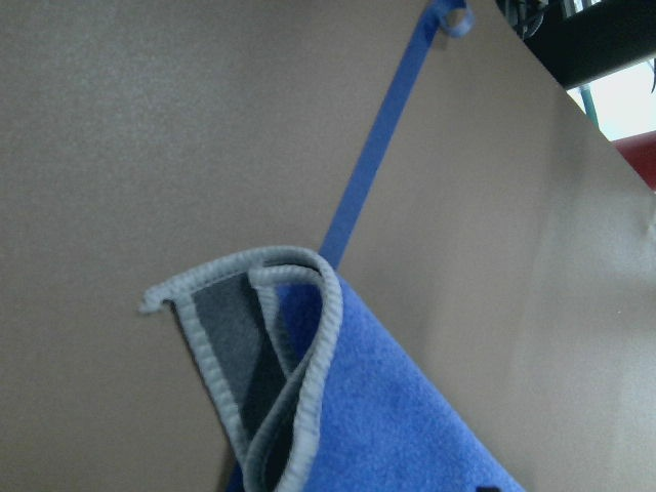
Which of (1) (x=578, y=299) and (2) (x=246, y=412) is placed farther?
(1) (x=578, y=299)

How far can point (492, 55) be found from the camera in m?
0.238

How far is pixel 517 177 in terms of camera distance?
24.2 cm

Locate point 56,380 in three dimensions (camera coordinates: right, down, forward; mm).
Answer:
(-71, 36, 124)

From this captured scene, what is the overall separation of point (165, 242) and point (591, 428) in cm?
25.3

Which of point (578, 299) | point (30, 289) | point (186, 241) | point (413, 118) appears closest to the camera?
point (30, 289)

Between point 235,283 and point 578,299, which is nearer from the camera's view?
point 235,283

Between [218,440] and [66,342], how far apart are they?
0.177 ft

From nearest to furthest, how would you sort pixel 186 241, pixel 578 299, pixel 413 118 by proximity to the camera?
pixel 186 241, pixel 413 118, pixel 578 299

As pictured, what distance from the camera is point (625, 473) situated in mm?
281

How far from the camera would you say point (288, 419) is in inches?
6.00

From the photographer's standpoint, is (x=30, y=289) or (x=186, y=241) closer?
(x=30, y=289)

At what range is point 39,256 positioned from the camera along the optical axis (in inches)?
4.88

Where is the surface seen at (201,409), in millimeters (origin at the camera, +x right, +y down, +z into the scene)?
(-39, 50, 144)

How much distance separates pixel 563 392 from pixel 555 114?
0.500 feet

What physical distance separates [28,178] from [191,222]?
4.4 centimetres

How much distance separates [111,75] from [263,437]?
0.388 feet

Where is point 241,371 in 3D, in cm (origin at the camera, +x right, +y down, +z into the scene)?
(-2.8, 4.0, 15.0)

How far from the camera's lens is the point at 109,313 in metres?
0.132

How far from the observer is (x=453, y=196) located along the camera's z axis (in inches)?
8.44

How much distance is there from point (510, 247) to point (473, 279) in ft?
0.109

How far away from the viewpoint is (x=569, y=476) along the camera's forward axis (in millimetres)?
248

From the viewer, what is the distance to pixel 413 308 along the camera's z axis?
196 millimetres
